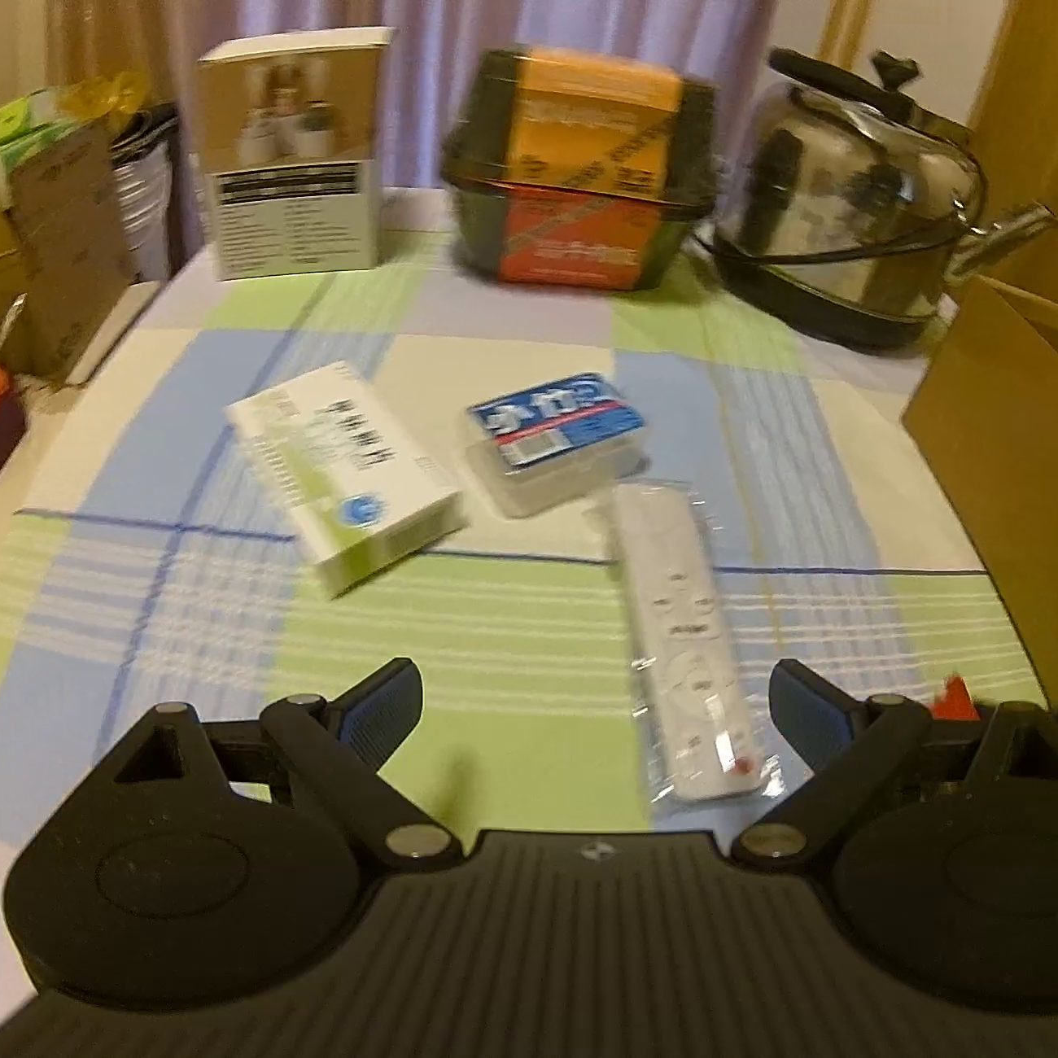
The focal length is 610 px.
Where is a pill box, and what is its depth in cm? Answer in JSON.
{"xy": [543, 446], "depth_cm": 27.8}
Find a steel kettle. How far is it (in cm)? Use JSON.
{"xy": [854, 203], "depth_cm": 38.6}
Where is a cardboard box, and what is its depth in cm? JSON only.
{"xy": [285, 130], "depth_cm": 31.2}
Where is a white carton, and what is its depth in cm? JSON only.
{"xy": [362, 494], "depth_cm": 24.8}
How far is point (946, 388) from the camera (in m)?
0.35
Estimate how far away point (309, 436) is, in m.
0.26
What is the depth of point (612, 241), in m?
0.40
